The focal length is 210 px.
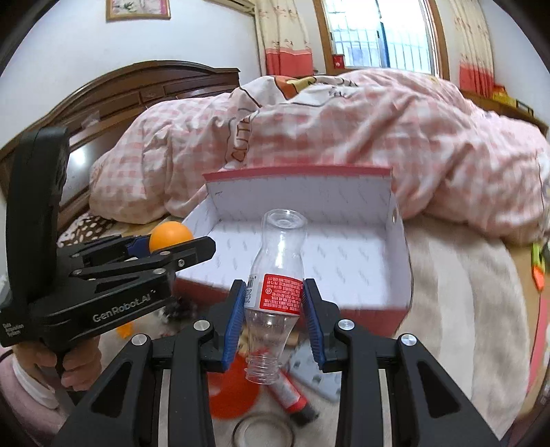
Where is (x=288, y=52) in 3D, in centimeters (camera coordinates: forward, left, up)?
(178.1, -15.7, 204.5)

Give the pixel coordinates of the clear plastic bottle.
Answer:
[276, 285]

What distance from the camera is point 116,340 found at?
0.619ft

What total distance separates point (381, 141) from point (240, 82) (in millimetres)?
2119

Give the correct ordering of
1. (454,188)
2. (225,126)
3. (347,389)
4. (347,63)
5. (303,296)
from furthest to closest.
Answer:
1. (347,63)
2. (225,126)
3. (454,188)
4. (303,296)
5. (347,389)

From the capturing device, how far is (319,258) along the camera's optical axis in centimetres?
24.9

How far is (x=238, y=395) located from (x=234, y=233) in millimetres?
231

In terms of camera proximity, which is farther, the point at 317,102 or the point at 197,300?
the point at 317,102

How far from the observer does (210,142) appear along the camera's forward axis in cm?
33.5

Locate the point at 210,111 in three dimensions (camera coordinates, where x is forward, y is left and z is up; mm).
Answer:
(333, 120, 221)

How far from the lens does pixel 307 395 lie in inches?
5.33

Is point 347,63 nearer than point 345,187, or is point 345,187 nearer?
point 345,187

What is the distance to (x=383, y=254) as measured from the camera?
0.233 m

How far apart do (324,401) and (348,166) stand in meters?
0.246

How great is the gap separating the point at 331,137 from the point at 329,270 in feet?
0.584

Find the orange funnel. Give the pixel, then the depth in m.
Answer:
(230, 395), 0.131 m

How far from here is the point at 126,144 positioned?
376 millimetres

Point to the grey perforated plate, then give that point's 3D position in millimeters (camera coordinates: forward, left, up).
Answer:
[309, 371], at (148, -29, -118)

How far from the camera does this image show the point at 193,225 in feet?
0.977

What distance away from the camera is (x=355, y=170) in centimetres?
23.5
